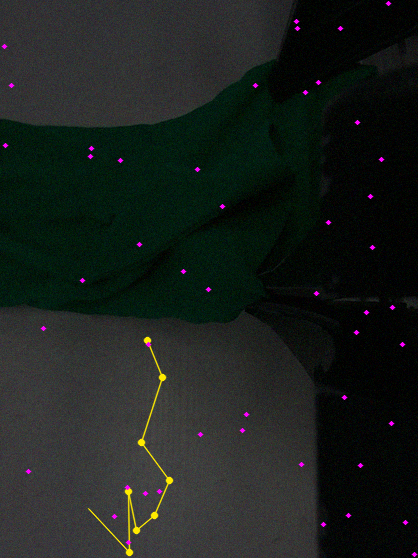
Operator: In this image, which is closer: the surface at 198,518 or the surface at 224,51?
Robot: The surface at 198,518.
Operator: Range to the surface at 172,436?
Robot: 23.5 centimetres.
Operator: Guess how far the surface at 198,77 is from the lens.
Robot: 31.7 centimetres.
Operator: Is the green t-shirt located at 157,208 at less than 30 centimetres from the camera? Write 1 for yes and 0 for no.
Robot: 1
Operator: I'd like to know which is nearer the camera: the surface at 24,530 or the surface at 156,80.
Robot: The surface at 24,530.
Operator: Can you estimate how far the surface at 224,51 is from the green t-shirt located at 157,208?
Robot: 20.8 centimetres.
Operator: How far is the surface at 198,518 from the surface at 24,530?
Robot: 11.3 centimetres.
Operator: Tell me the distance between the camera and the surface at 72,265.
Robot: 24.4 centimetres.
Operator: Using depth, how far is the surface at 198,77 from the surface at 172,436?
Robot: 30.9 centimetres.
